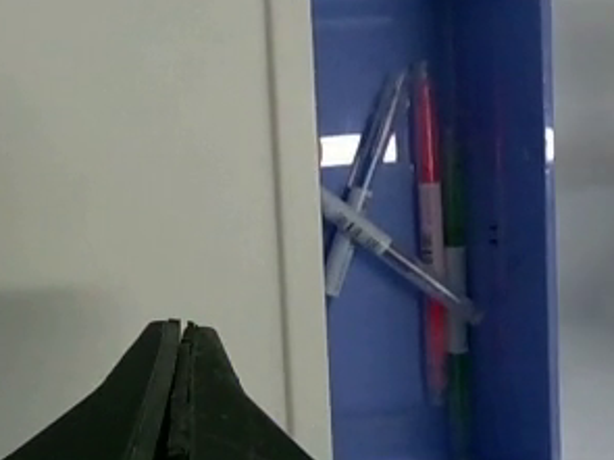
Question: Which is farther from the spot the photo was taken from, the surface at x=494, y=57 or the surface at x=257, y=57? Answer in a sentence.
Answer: It's the surface at x=494, y=57.

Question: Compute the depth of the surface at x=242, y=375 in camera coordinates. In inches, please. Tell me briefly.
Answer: Roughly 8.0 inches from the viewpoint.

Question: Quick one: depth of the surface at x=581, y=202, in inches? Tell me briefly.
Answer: Looks like 15.6 inches.

